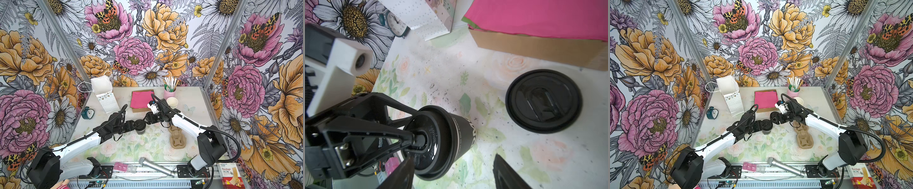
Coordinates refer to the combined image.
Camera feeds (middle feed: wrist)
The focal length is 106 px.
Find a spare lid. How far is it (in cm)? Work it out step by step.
Pixel: (543, 101)
Endpoints: (544, 69), (544, 133)
Apparent size = 133 - 69 = 64 px
Actual size ≈ 8.7 cm
Distance = focal length × actual size / apparent size = 106 × 8.7 / 64 = 14.4 cm
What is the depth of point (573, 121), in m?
0.136
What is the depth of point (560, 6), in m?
0.151
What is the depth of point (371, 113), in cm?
16.9
